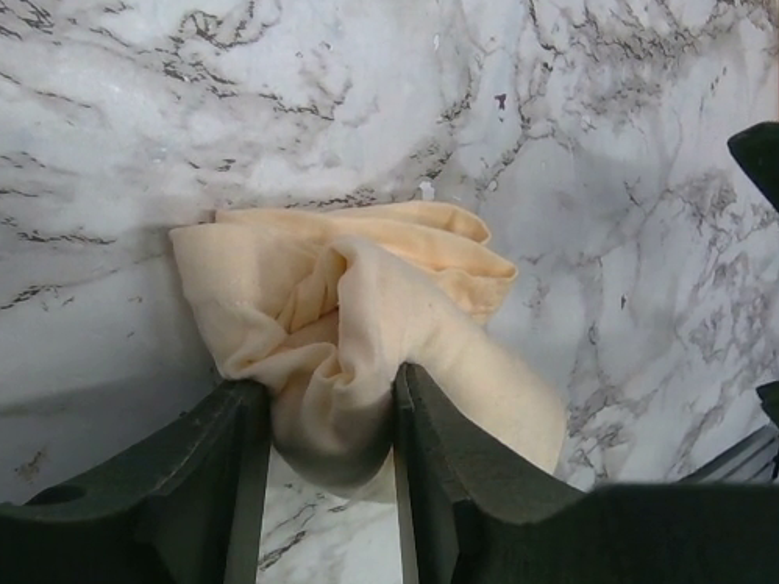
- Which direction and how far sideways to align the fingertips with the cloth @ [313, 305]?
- left by 0.3 centimeters
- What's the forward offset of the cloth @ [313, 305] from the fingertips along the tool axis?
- 0.8 centimeters
